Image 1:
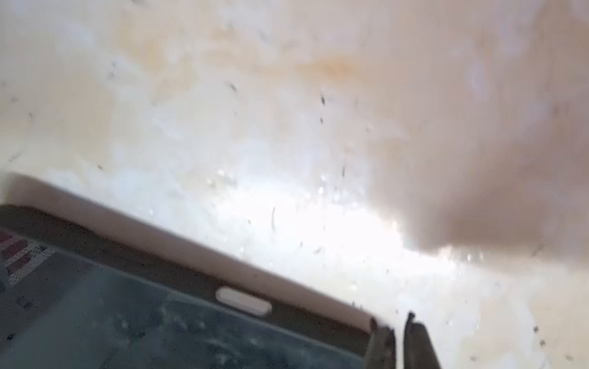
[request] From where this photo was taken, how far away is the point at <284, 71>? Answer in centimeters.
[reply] 10.6 centimeters
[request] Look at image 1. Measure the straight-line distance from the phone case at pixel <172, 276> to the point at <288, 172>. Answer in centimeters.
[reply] 5.7 centimeters
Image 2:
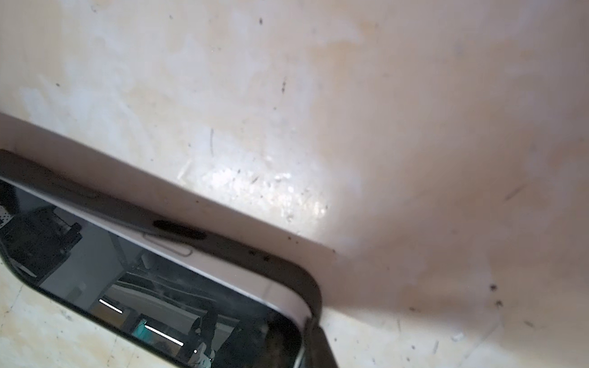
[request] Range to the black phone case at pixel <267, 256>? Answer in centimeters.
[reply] 10.0 centimeters
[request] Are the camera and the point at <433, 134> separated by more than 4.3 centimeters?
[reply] yes
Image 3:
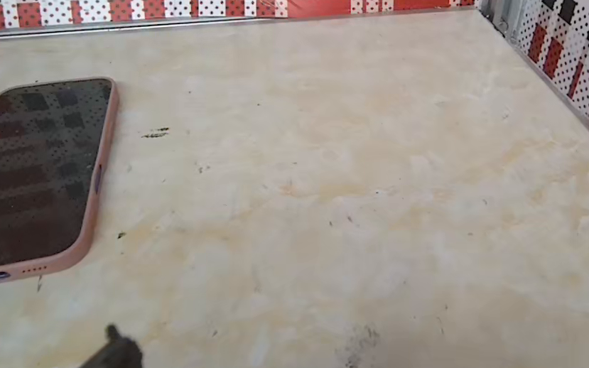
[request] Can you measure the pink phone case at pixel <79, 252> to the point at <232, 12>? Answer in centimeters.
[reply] 30.3 centimeters
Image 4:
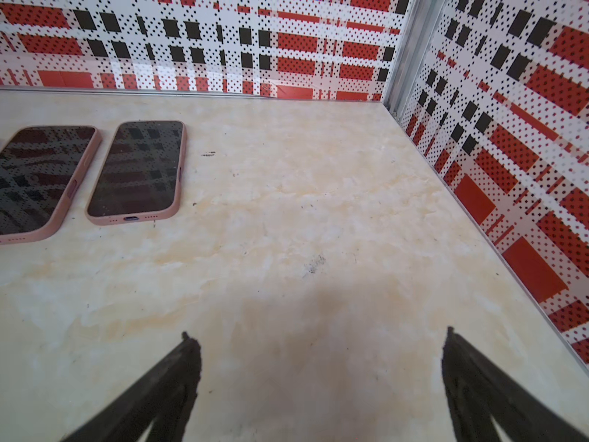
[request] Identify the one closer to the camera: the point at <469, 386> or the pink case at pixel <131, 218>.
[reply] the point at <469, 386>
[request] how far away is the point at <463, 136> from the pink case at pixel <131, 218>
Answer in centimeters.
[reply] 43.4 centimeters
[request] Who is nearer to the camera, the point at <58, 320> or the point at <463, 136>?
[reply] the point at <58, 320>
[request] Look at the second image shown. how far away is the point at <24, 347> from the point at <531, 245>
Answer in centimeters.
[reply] 30.0 centimeters
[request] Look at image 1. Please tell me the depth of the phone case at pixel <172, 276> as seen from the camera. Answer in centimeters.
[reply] 14.7 centimeters
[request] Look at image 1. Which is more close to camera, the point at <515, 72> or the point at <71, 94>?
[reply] the point at <515, 72>
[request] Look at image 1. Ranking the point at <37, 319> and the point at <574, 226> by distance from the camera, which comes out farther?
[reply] the point at <37, 319>
